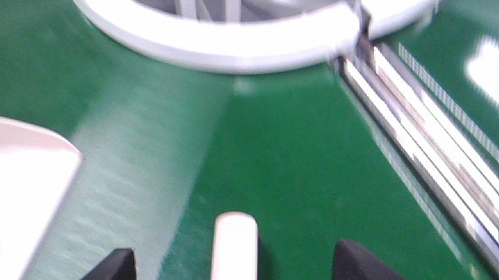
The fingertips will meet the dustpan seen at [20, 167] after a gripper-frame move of 232 millimetres to the left, 94 millimetres down and 342 millimetres forward.
